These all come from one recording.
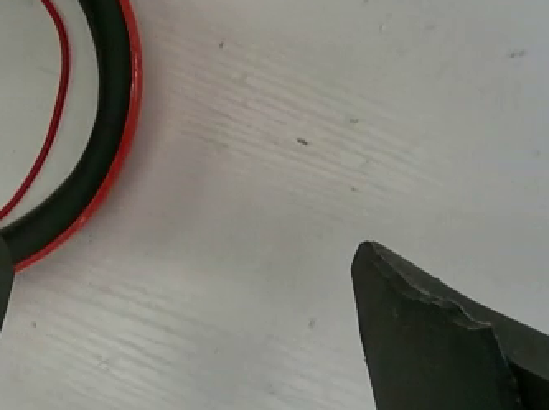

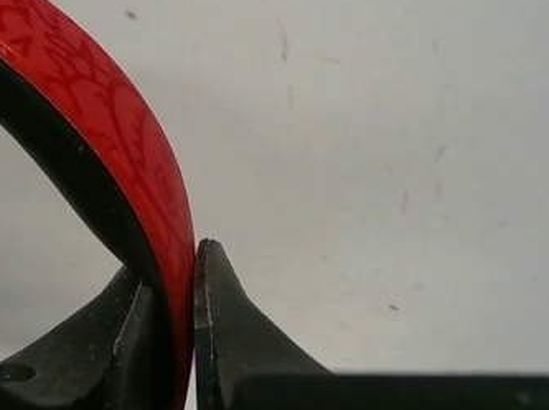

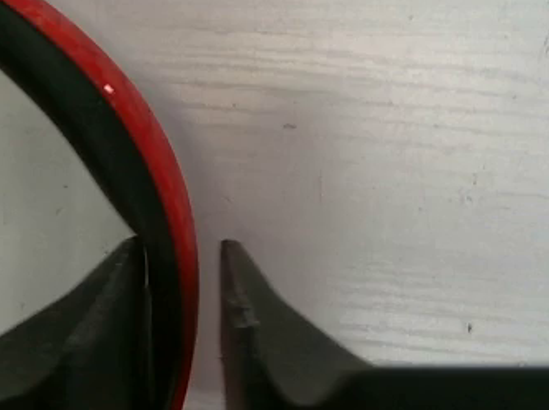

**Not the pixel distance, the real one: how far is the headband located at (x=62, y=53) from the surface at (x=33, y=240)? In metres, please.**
0.053

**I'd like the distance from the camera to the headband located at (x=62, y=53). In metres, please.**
0.147

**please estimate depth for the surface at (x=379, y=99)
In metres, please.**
0.165

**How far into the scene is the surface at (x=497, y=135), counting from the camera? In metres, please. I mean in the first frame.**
0.258

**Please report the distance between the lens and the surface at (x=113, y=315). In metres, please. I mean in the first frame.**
0.258

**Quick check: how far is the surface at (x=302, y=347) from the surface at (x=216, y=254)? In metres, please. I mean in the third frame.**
0.081

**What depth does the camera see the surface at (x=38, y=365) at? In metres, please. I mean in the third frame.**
0.079

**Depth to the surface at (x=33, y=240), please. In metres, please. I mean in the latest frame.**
0.171

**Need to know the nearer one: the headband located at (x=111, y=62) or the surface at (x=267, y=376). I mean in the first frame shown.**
headband located at (x=111, y=62)

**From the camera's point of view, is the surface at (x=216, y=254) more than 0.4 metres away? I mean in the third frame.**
no

